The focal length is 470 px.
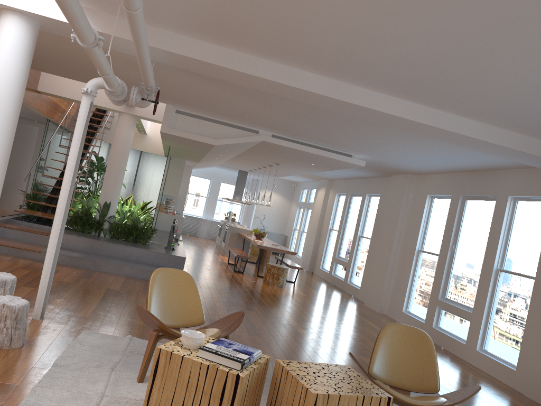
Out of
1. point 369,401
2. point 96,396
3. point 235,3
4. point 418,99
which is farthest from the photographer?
point 418,99

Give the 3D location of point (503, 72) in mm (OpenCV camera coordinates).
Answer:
(1720, -967, 3463)

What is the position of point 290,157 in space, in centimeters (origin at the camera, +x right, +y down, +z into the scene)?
(39, -87, 891)

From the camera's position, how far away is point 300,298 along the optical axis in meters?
8.58

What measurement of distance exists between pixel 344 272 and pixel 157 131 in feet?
20.0

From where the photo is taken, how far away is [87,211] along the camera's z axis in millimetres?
8258

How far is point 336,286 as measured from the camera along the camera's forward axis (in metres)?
11.5

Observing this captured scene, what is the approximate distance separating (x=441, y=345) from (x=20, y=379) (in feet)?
19.3

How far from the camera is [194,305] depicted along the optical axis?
4.12 meters

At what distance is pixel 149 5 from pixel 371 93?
2208 mm

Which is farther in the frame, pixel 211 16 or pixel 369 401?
pixel 211 16

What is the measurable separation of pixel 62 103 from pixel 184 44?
647cm

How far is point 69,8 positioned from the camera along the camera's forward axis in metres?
2.41

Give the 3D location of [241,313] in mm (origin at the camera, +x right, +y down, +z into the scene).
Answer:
(-250, 939, 3993)

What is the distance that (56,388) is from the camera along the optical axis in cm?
301

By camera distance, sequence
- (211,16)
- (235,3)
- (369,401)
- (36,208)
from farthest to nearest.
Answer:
(36,208) > (211,16) > (235,3) > (369,401)

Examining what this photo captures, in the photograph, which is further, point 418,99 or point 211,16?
point 418,99

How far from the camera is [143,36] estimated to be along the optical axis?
319cm

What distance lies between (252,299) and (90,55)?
198 inches

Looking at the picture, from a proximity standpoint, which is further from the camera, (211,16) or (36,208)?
(36,208)

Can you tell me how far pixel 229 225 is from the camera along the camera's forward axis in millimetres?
13138

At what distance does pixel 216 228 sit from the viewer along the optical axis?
17.3 metres

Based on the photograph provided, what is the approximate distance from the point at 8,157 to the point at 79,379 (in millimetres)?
2133
